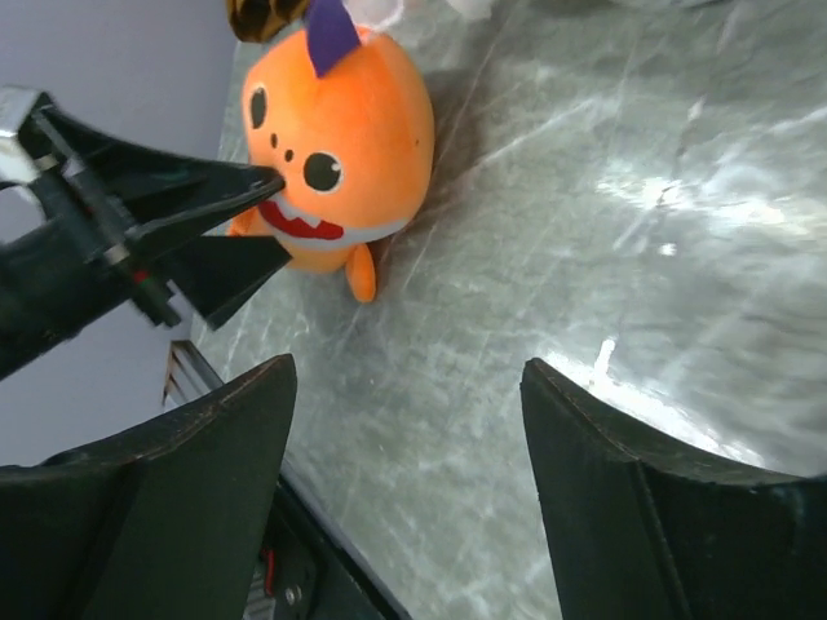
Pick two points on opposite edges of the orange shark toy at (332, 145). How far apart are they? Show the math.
True span ≈ 12.8 cm
Opposite edges: (282, 243), (388, 36)
Span in pixels = √((388 − 282)² + (243 − 36)²) = 233 px
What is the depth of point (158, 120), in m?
0.550
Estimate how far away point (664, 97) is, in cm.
20.8
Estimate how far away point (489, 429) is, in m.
0.272
